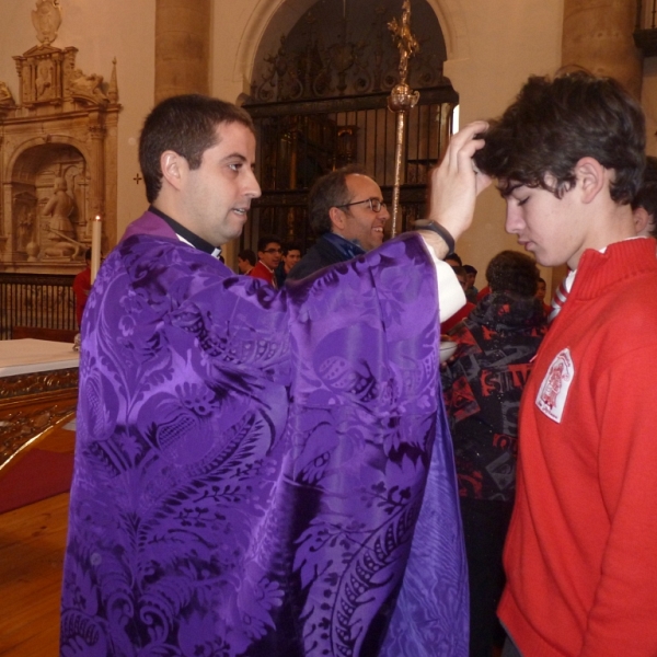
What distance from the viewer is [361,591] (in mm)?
1134

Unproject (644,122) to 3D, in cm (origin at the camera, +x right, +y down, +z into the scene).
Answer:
(50, -32, 105)

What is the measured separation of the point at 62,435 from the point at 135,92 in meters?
5.52

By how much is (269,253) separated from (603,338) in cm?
496

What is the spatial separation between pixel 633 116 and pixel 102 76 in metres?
9.43

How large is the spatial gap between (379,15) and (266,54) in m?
1.81

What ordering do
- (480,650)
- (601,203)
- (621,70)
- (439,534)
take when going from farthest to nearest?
(621,70) → (480,650) → (439,534) → (601,203)

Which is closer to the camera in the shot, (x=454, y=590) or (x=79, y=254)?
(x=454, y=590)

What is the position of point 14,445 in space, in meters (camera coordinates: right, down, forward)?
(-1.16, 0.43, 2.47)

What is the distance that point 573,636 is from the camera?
3.20ft

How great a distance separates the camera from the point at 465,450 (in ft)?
6.55

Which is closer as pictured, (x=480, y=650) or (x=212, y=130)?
(x=212, y=130)

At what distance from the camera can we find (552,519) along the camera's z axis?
1019mm

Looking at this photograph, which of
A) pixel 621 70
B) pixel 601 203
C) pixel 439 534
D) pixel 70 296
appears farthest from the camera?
pixel 70 296

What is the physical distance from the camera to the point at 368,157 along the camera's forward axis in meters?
10.9

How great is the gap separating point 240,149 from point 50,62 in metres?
9.66

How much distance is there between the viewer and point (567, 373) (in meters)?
0.97

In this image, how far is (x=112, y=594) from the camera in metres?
1.27

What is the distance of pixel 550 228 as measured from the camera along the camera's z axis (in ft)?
3.47

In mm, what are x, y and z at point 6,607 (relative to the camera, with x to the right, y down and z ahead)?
(-1263, 1092, 2617)

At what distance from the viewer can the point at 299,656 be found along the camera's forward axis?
1149mm

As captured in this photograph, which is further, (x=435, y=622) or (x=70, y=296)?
(x=70, y=296)

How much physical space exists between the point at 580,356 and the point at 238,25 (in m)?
8.32
